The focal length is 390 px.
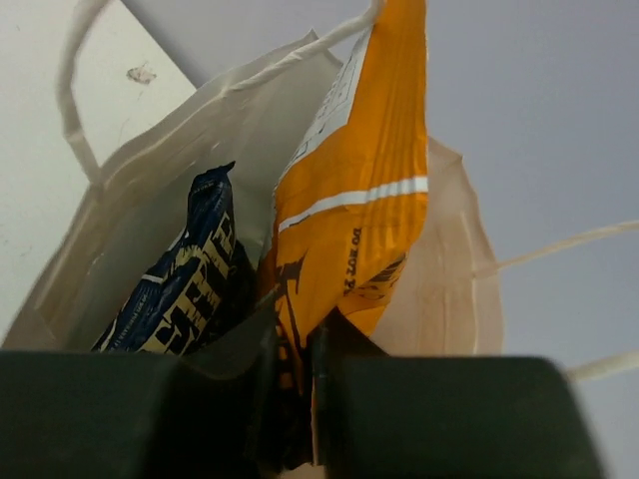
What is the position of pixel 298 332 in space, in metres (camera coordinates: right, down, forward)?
(-0.005, 0.022, 0.097)

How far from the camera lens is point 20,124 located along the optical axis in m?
0.374

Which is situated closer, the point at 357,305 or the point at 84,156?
the point at 357,305

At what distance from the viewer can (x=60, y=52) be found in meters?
0.422

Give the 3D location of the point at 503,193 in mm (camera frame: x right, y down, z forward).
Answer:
(153, -43, 323)

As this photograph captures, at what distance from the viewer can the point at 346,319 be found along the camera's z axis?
0.103 m

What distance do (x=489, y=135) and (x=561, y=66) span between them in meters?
0.066

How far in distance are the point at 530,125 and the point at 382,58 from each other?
0.787 ft

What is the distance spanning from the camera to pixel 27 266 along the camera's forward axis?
0.330 meters

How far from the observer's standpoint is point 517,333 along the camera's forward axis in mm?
387

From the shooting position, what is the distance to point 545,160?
28.9cm

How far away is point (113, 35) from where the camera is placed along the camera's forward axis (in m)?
0.462

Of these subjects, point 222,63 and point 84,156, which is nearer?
point 84,156

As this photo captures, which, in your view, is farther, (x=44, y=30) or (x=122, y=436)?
(x=44, y=30)

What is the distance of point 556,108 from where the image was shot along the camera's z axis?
0.267 meters

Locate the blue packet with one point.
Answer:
(189, 279)

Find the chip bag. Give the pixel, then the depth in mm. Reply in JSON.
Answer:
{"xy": [354, 201], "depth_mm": 92}

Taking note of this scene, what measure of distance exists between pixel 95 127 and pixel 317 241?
0.406 m

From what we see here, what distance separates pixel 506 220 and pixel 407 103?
0.283m
